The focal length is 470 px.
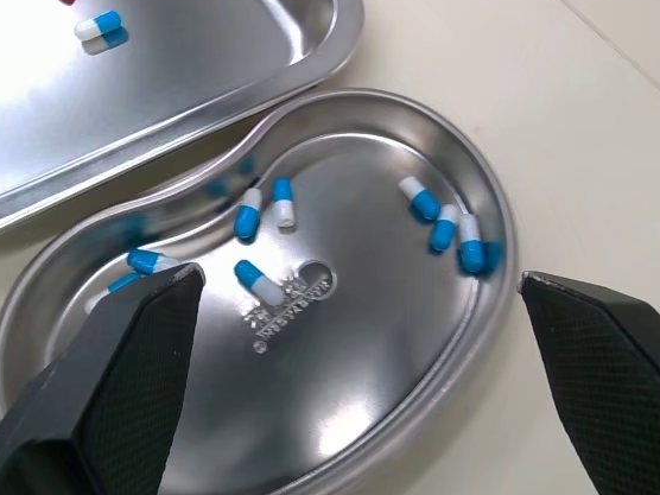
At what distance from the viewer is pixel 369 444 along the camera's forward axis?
5.40 inches

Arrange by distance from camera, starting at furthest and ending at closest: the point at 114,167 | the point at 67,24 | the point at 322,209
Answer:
the point at 67,24, the point at 322,209, the point at 114,167

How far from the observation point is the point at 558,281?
9.1 centimetres

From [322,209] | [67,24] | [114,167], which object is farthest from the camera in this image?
[67,24]

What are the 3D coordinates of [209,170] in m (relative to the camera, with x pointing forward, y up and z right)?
(0.159, 0.026, -0.042)

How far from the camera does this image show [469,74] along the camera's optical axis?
218 millimetres

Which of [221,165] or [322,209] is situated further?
[322,209]

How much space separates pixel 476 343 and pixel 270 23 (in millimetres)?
172

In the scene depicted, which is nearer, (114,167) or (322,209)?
(114,167)

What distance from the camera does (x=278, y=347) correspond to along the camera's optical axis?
16.2 centimetres

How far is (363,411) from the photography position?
0.155 metres

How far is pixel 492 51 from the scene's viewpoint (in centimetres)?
22.5

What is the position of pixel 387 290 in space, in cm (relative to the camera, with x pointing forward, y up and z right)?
(17.3, -1.6, 2.1)

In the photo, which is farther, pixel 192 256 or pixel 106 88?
pixel 106 88

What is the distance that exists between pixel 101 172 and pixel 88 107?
0.185 feet

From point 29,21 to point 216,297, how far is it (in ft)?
0.526

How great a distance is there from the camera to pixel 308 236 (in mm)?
179

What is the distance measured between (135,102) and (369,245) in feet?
0.384

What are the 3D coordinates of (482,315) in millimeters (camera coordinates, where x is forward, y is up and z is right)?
(157, -23, 52)

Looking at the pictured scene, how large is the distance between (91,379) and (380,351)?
117 millimetres

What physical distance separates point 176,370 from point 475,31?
219 mm

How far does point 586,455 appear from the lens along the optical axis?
78 millimetres

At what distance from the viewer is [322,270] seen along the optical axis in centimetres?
17.4
